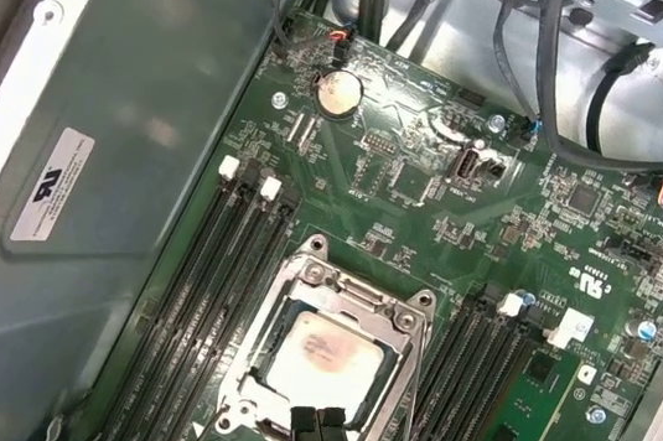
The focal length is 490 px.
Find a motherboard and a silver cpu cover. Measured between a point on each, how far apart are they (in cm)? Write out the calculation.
Motherboard: at (383, 253), depth ≈ 22.7 cm
Silver cpu cover: at (331, 342), depth ≈ 21.9 cm
Difference in the image plane ≈ 4.7 cm
Depth difference = 22.7 − 21.9 = 0.8 cm
Distance = √(difference in the image plane² + depth difference²) = √(4.7² + 0.8²) = 4.8 cm
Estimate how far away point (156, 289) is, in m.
0.23
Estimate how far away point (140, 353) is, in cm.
22.9
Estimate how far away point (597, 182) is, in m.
0.23
